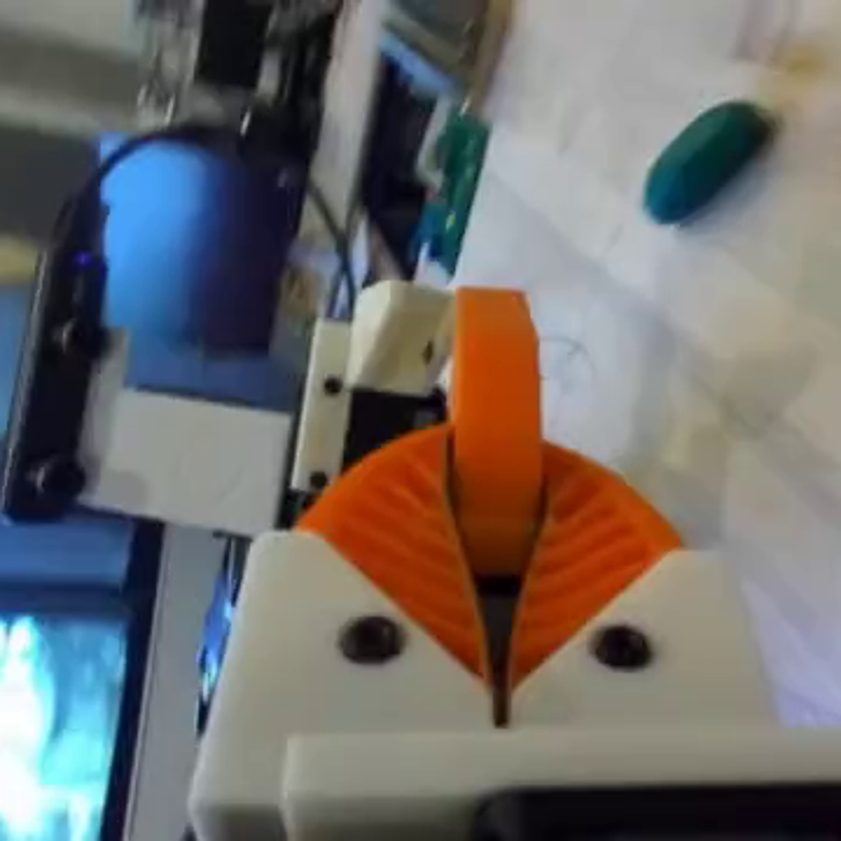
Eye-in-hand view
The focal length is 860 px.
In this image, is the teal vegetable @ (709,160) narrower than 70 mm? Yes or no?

yes

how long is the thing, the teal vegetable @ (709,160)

about 8.3 cm

